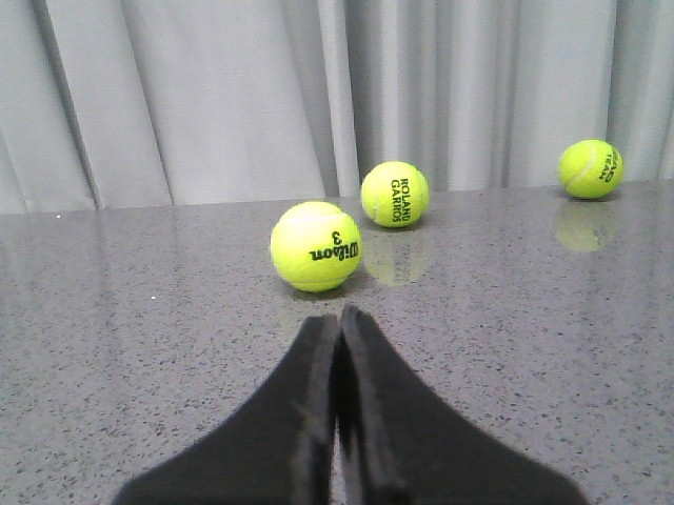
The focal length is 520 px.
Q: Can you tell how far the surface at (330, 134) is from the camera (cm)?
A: 66.1
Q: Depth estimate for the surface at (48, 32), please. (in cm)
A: 60.4
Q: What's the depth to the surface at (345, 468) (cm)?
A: 9.9
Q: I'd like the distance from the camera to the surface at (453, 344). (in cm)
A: 31.4
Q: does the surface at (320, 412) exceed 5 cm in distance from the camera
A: yes
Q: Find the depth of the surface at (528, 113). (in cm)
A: 65.2
